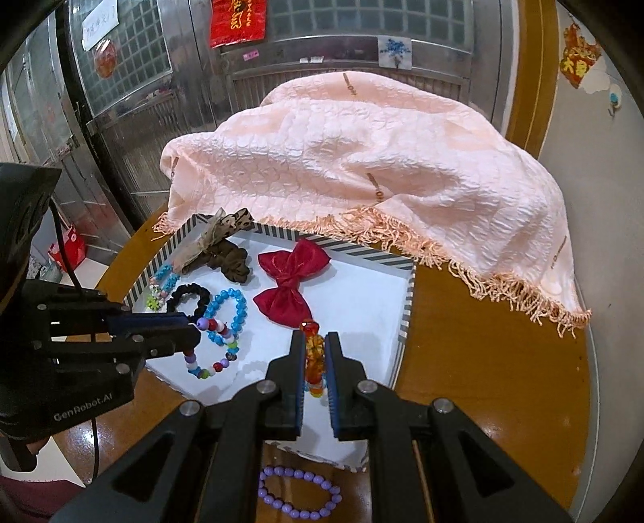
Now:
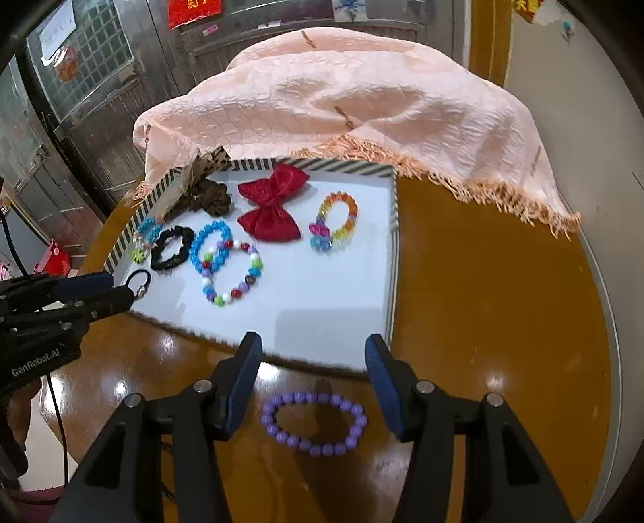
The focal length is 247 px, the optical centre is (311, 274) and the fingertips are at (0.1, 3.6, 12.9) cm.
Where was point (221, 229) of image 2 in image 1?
[237, 299]
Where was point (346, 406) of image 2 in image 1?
[326, 485]
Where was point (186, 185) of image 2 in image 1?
[206, 244]
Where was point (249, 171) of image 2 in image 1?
[271, 237]
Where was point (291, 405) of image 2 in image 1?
[280, 476]
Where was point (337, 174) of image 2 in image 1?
[358, 258]
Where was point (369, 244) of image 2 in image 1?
[376, 342]
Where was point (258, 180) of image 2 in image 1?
[279, 252]
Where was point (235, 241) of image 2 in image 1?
[249, 317]
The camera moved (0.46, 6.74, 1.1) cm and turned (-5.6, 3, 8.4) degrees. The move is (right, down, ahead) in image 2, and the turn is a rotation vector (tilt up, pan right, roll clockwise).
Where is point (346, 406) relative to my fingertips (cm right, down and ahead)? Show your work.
Same point in image 1: (326, 485)
Lens distortion: too large to triangulate
Depth by eye ~ 16.2 cm
Right of the camera ~ 2.5 cm
Down from the camera ~ 9.7 cm
From the fingertips = (right, down, depth) - fingertips = (2.5, 9.7, 16.2) - (0.1, 3.6, 12.9) = (2.4, 6.1, 3.3) cm
If I closed now, would that point be between the fingertips? no
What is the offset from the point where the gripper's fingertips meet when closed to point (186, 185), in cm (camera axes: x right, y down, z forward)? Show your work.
Same point in image 1: (206, 244)
Lens distortion: too large to triangulate
Depth by eye ~ 27.1 cm
Right of the camera ~ -16.0 cm
Down from the camera ~ -11.4 cm
From the fingertips = (right, down, depth) - fingertips = (-16.0, -11.4, 27.1) - (0.1, 3.6, 12.9) = (-16.1, -15.0, 14.2) cm
If I closed now, would that point be between the fingertips? no
